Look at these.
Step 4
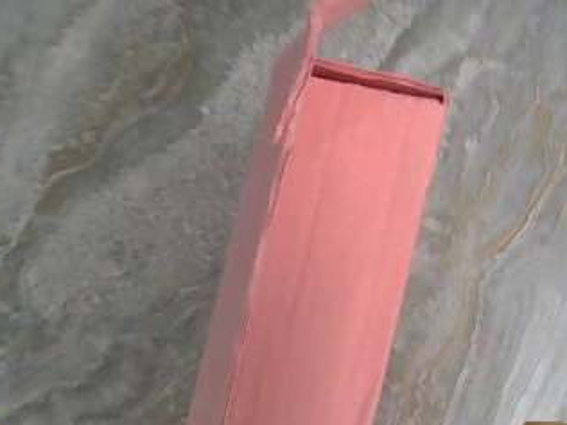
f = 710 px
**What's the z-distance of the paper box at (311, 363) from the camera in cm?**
16.3 cm

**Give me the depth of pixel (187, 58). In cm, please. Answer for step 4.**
28.0 cm

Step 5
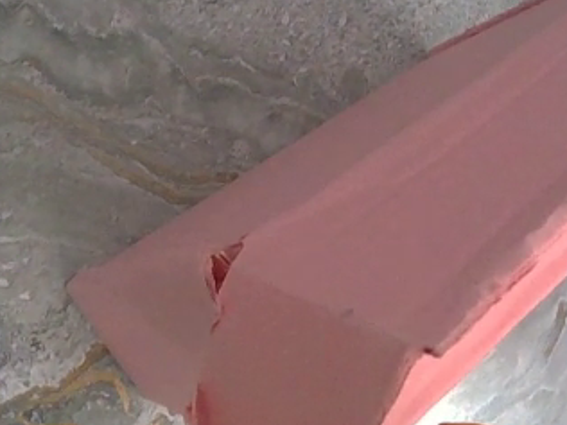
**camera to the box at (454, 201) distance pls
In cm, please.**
9.8 cm

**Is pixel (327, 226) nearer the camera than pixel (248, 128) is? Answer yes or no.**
Yes

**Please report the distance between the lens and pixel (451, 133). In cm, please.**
11.7 cm

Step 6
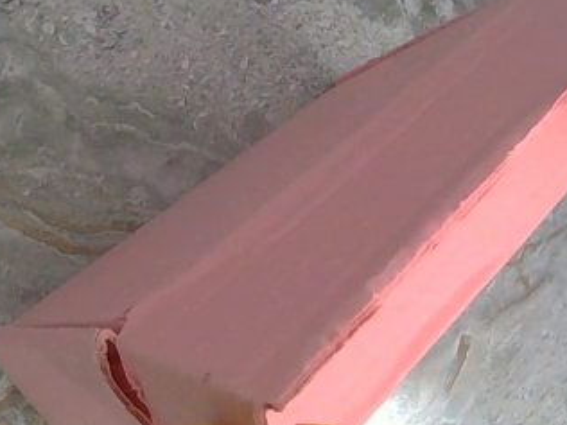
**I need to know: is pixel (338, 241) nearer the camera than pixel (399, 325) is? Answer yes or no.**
Yes

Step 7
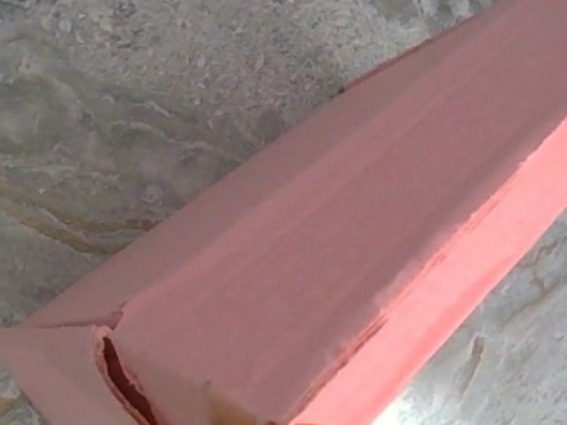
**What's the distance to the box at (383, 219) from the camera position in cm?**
11.6 cm

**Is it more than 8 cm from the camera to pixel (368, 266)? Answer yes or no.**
Yes

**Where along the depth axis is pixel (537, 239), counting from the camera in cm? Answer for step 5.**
8.4 cm

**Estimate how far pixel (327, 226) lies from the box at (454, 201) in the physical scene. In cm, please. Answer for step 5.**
1.9 cm

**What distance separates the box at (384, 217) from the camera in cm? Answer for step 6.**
11.7 cm

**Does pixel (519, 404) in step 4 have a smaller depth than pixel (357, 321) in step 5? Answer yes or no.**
No

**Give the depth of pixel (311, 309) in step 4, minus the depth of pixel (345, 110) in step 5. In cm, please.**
-6.6 cm

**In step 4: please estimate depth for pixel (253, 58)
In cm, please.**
27.7 cm

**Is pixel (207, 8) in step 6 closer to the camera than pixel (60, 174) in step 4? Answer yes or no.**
Yes

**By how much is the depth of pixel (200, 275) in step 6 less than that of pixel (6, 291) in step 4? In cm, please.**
15.9 cm

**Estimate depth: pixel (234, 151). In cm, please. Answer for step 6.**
24.0 cm

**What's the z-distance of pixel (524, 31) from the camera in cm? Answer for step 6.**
16.3 cm

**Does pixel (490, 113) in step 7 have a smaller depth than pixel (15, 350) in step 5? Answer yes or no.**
Yes

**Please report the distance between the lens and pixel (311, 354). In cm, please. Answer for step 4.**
16.3 cm

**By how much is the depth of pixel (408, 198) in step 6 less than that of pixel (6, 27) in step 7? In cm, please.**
8.2 cm

